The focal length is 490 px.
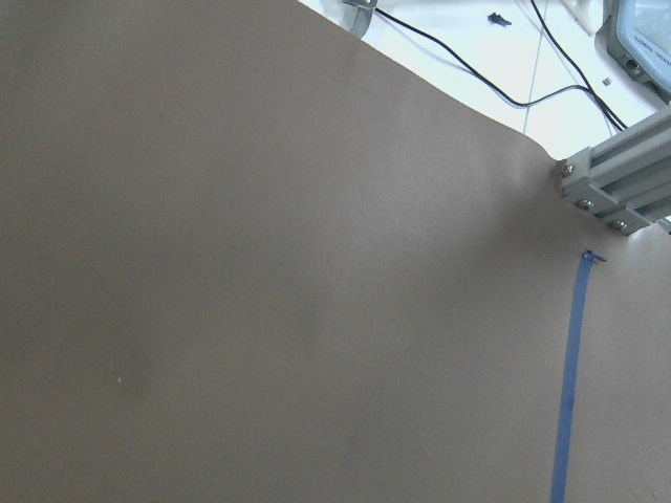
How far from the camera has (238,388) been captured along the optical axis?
222mm

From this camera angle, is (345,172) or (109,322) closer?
(109,322)

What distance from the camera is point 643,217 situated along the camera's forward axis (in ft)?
1.09

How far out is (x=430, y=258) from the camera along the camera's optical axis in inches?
11.23

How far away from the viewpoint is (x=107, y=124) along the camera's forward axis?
23.3cm

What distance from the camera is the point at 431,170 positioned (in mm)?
304

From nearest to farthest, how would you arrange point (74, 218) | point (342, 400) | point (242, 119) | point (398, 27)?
point (74, 218)
point (342, 400)
point (242, 119)
point (398, 27)

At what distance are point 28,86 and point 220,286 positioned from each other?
12.7cm

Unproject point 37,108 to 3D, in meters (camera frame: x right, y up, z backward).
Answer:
(-0.137, 0.067, -0.222)

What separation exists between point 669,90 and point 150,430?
27.86 inches

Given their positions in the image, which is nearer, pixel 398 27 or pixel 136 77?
pixel 136 77

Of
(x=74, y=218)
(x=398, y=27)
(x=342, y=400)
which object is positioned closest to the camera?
(x=74, y=218)

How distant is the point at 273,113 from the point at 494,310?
6.81 inches

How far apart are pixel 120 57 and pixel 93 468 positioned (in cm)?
19.2

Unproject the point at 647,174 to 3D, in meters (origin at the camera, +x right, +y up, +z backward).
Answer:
(0.191, 0.049, -0.299)

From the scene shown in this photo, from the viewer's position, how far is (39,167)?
0.708 ft

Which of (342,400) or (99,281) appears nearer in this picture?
(99,281)

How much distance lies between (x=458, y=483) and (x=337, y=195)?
0.542ft

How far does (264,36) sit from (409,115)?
100mm

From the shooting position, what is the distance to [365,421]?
24.1 centimetres

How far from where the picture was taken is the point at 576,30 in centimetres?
60.2

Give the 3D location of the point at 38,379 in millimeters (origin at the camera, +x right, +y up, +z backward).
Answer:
(-119, -50, -194)

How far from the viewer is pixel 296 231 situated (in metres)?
0.26
